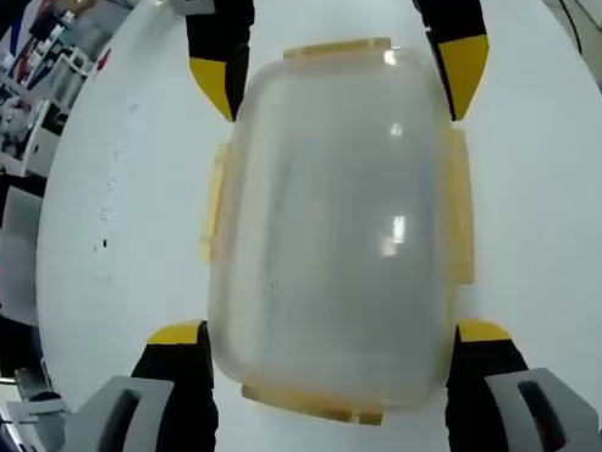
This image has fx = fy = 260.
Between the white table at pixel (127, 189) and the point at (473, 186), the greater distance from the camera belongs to the white table at pixel (127, 189).
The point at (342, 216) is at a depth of 14.9 centimetres.
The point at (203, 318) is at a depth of 19.9 centimetres.
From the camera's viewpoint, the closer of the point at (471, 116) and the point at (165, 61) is the point at (471, 116).
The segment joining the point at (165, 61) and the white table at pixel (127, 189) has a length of 21.5 centimetres.
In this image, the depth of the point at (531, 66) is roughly 13.0 centimetres.
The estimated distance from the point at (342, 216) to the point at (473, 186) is 9.3 centimetres.
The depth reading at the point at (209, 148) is 22.7 centimetres.
